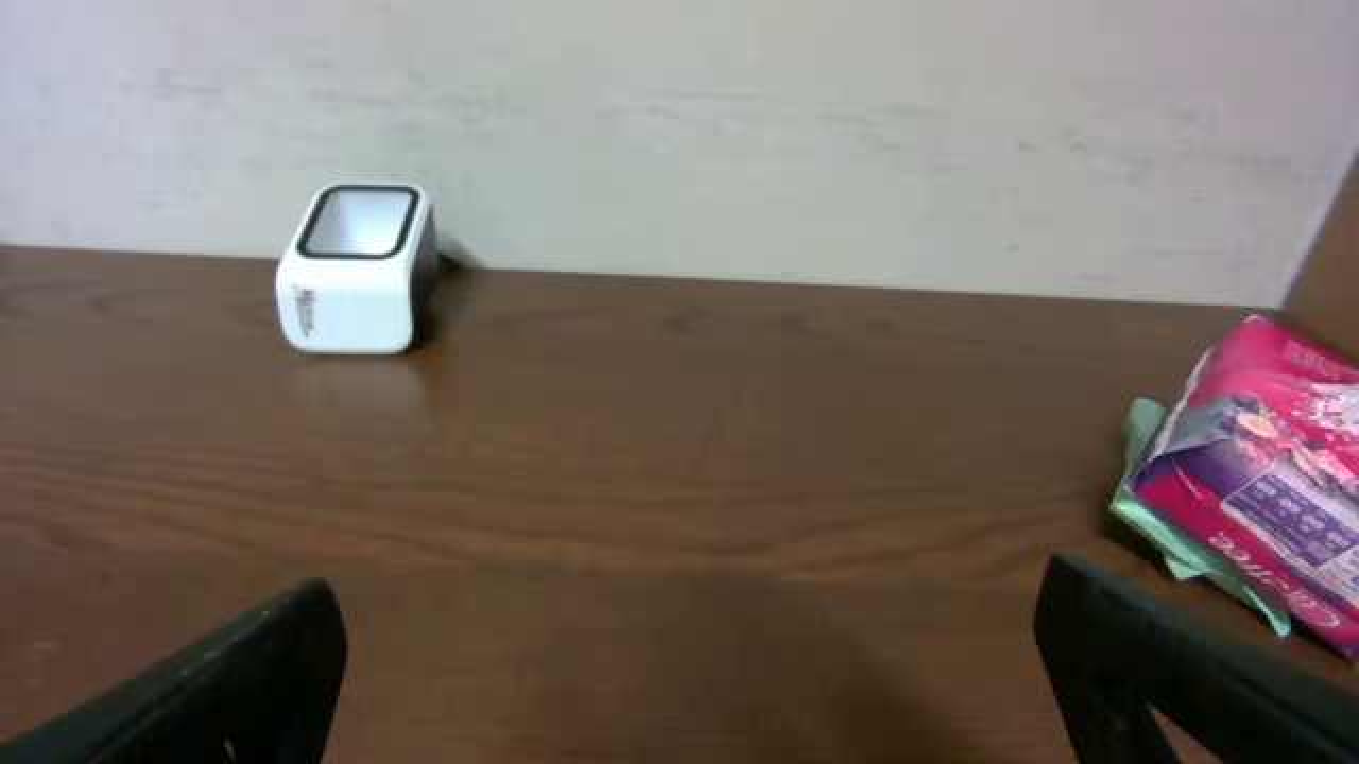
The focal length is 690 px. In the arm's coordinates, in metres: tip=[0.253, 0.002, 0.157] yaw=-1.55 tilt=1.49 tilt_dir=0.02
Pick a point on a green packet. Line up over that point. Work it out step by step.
Green packet: pixel (1192, 561)
Where the gripper would land: below the image
Gap right in the image ≈ 0.246 m
Gap up in the image ≈ 0.171 m
Image right, in the arm's axes = (cos(yaw), sin(yaw)) = (cos(-1.55), sin(-1.55)) = (0.021, -1.000)
Image up, in the arm's axes = (-sin(yaw), cos(yaw)) = (1.000, 0.021)
Move = gap right × image right + gap up × image up = 0.246 × (0.021, -1.000) + 0.171 × (1.000, 0.021) = (0.176, -0.242) m
Goal = tip + move = (0.253, 0.002) + (0.176, -0.242) = (0.429, -0.240) m
Length of the move = √(0.176² + (-0.242)²) = 0.299 m
Already lined up (within 0.02 m)? 0.299 ≥ 0.02, so no
